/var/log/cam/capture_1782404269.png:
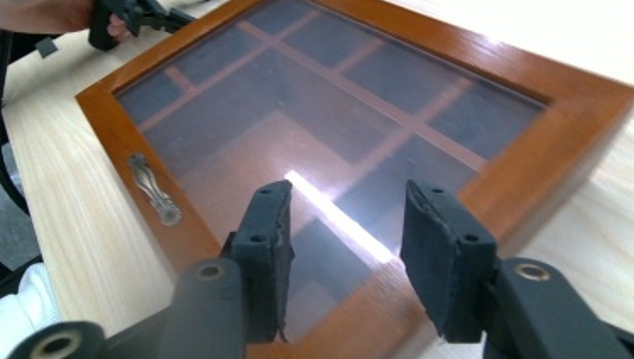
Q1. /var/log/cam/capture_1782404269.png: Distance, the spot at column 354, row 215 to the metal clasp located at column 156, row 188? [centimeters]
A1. The straight-line distance between the spot at column 354, row 215 and the metal clasp located at column 156, row 188 is 10.3 cm.

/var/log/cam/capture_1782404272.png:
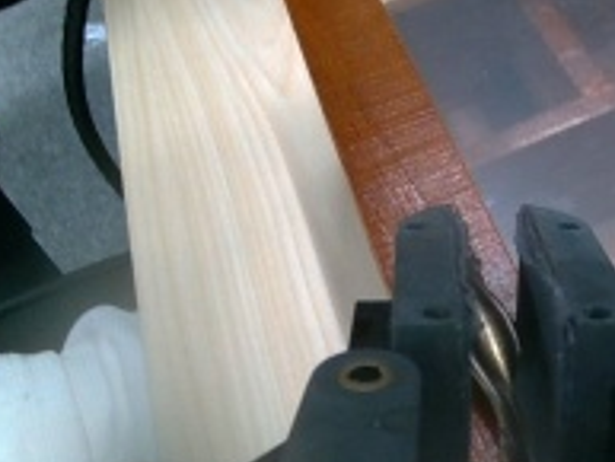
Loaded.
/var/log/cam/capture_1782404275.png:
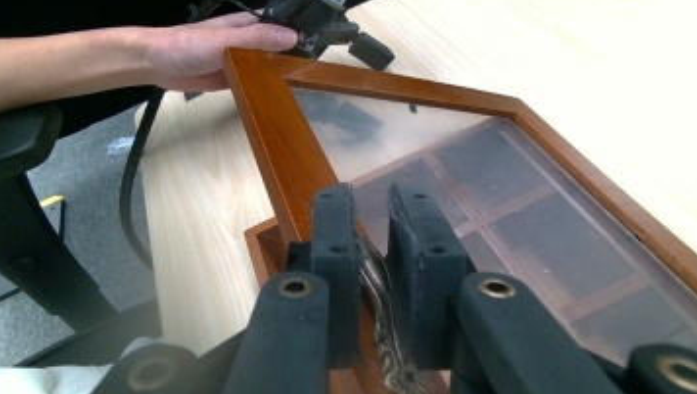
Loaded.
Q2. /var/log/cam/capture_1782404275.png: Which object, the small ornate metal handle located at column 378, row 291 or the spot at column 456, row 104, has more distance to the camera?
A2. From the camera's viewpoint, the farther of the small ornate metal handle located at column 378, row 291 and the spot at column 456, row 104 is the spot at column 456, row 104.

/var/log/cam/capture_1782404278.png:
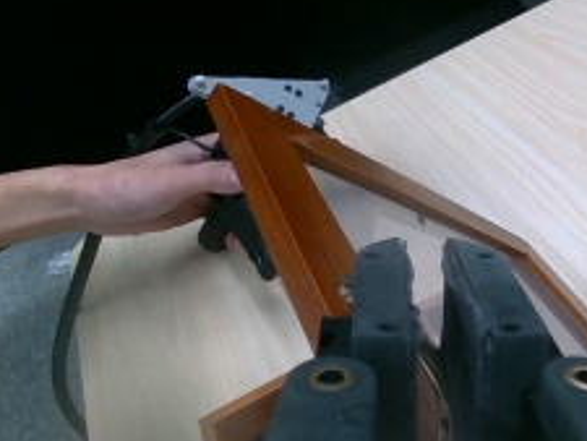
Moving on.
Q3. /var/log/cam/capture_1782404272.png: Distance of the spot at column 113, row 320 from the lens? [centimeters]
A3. The spot at column 113, row 320 lies at roughly 35.3 cm from the camera.

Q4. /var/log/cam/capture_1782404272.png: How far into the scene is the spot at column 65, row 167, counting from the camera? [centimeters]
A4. In camera coordinates, the spot at column 65, row 167 has a depth of 142.0 cm.

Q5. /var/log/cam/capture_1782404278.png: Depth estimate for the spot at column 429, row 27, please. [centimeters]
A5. By my estimate, the spot at column 429, row 27 is 104.8 cm from the camera.

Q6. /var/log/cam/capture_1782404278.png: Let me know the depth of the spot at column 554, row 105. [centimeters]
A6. From the lens, the spot at column 554, row 105 is about 45.6 cm away.

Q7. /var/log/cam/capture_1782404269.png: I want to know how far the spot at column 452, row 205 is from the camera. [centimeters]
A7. Along the camera's viewing axis, the spot at column 452, row 205 is 8.6 cm out.

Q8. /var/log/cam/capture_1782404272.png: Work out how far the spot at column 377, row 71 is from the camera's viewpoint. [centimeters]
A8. In camera coordinates, the spot at column 377, row 71 has a depth of 18.2 cm.

